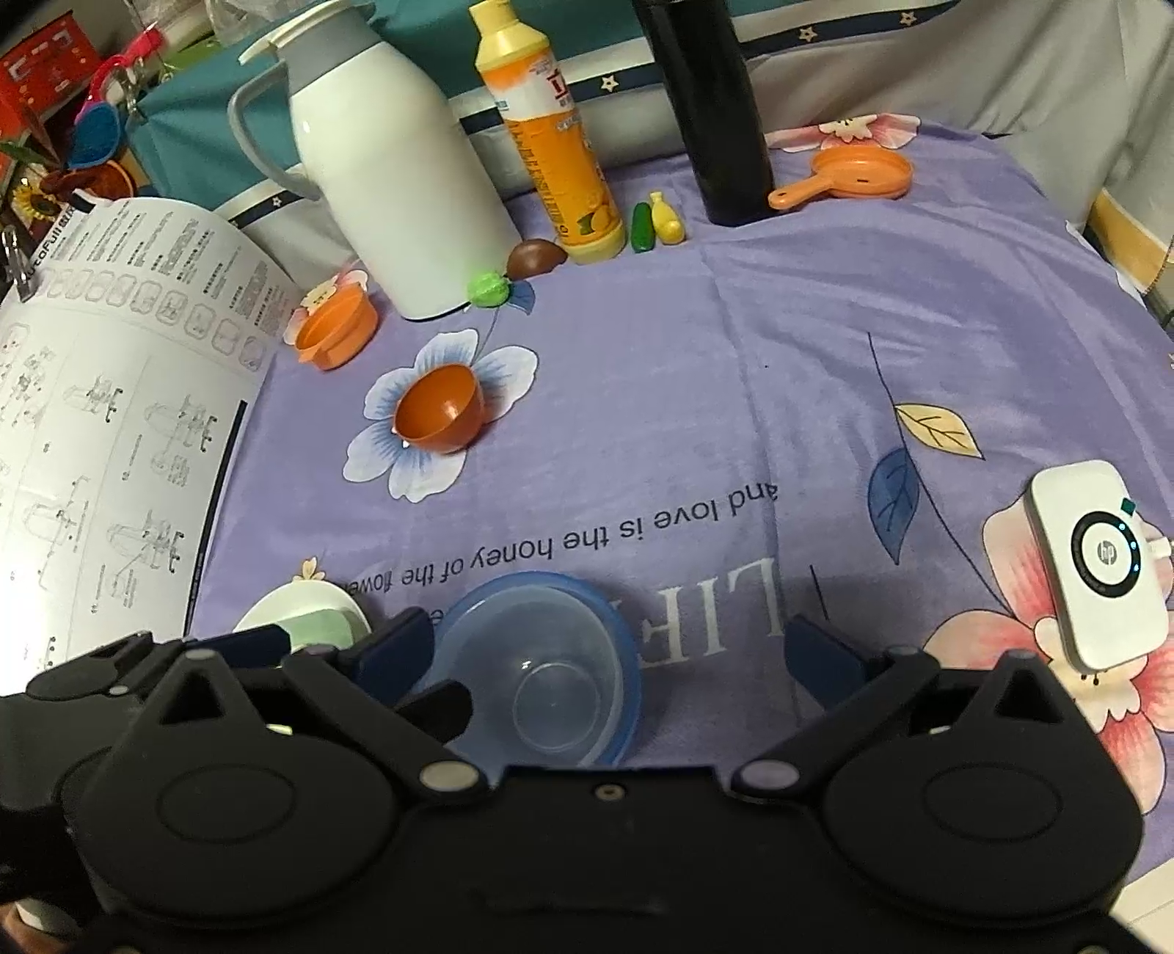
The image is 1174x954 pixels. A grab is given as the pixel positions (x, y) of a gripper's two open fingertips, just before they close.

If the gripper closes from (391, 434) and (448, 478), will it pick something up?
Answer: No

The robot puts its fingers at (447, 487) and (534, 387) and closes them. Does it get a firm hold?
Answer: No

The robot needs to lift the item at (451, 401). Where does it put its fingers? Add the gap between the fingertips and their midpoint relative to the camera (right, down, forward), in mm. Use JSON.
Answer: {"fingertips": [[406, 465], [499, 383]], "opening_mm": 86, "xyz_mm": [-106, -42, 364]}

